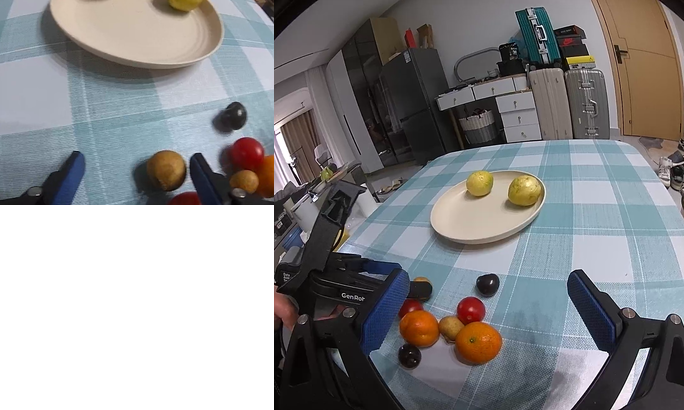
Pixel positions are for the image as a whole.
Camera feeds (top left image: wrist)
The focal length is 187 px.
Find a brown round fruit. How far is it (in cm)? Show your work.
Position in the image: (166, 170)
Edges: (150, 180), (184, 159)
Span in pixels = √((184 - 150)² + (180 - 159)²) = 40 px
Physical span ≈ 2.9 cm
Distance = focal length × physical span / span in pixels = 187 × 2.9 / 40 = 13.6 cm
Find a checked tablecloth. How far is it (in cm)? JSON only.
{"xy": [21, 98], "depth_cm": 14.9}
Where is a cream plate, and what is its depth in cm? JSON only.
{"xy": [142, 44], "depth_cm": 20.1}
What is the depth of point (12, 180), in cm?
11.8
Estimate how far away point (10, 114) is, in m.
0.141
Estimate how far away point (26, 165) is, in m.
0.127
